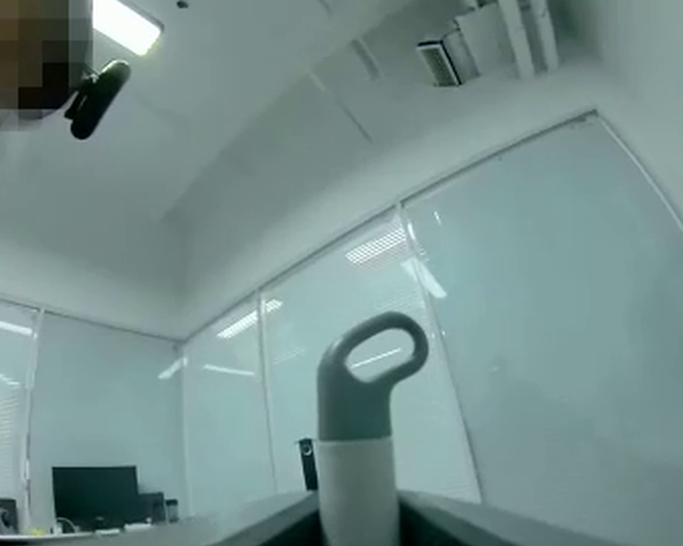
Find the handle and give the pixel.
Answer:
(360,520)

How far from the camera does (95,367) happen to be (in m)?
1.934

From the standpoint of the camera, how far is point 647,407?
664mm

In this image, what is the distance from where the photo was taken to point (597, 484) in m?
0.661

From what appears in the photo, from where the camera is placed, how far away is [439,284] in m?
1.343

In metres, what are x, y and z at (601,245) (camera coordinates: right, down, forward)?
(1.003, -0.160, 0.975)

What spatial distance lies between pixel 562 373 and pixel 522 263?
47.4 cm

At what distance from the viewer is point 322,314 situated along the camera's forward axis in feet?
5.562

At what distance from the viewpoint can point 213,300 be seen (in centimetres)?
243.5

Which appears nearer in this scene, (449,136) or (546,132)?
(546,132)

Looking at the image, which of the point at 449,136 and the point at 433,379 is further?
the point at 449,136

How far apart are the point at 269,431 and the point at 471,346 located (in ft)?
4.094

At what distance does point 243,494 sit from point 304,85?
2851mm

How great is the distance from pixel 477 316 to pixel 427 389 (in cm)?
37.9

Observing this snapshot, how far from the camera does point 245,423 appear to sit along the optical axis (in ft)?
5.775

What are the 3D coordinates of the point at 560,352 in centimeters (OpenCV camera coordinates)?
(80.8, 26.2, 92.8)

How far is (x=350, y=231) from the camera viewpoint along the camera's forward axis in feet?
5.853

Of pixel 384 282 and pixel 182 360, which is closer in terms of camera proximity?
pixel 384 282
